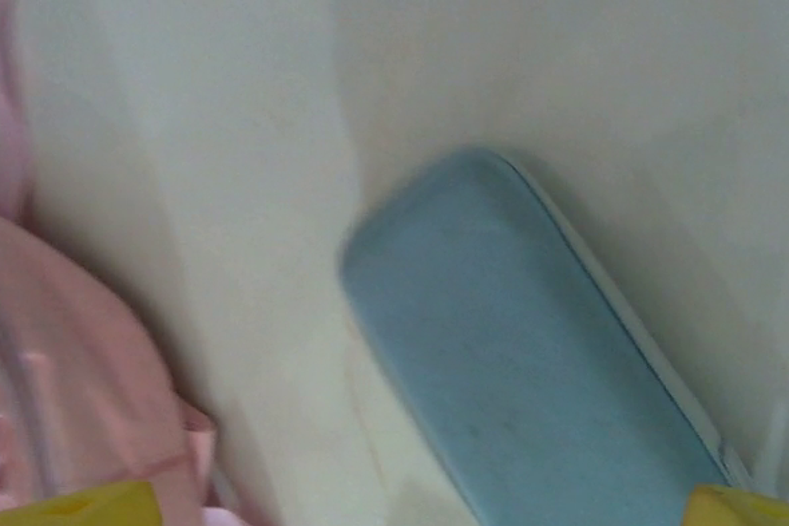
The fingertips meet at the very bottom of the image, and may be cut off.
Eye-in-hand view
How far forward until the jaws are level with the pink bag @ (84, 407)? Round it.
0.12 meters

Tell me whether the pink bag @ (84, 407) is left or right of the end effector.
left

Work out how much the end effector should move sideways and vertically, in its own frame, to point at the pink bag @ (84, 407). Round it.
0.15 meters left and 0.07 meters down

